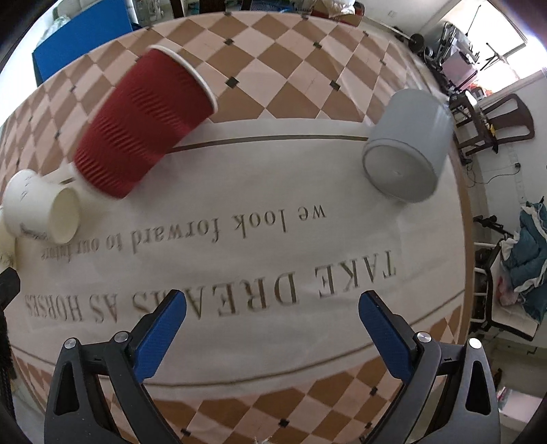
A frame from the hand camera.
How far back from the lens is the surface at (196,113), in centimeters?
11.3 cm.
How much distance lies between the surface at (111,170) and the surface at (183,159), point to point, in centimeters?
6.8 cm.
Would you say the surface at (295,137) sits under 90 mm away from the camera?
No.
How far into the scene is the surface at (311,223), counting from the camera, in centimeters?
17.8 cm.
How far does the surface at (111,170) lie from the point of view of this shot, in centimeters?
10.5 cm.
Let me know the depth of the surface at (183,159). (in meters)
0.162 m.
